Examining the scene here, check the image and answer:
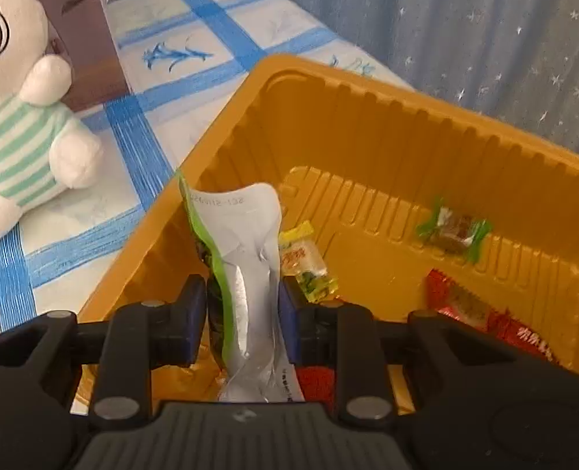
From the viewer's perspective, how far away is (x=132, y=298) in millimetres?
174

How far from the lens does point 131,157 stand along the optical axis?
29.1 centimetres

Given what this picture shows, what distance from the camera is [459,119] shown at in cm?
22.1

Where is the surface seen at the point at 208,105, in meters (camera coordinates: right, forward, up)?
(-0.062, 0.318, 0.100)

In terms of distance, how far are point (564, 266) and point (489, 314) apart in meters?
0.08

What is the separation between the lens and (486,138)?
219mm

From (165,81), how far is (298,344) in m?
0.30

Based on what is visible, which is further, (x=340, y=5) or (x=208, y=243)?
(x=340, y=5)

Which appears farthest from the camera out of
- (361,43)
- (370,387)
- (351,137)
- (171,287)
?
(361,43)

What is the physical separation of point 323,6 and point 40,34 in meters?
0.45

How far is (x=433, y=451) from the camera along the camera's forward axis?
0.179 ft

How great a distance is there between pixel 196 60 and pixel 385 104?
0.652ft

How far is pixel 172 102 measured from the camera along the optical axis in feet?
1.05

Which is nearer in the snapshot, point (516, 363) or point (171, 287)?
point (516, 363)

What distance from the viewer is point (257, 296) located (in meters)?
0.14

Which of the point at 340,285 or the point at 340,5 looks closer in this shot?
the point at 340,285

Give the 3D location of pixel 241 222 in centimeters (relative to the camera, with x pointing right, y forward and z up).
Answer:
(-1.8, 15.6, 0.5)

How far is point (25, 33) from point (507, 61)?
2.900 ft

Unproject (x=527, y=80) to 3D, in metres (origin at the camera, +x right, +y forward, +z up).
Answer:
(0.590, 0.883, 0.350)

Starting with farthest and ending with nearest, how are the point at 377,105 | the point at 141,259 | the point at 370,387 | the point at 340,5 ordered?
the point at 340,5
the point at 377,105
the point at 141,259
the point at 370,387

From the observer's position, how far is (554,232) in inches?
9.40

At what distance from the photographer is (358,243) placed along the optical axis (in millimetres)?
255

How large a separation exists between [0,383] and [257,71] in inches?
8.51
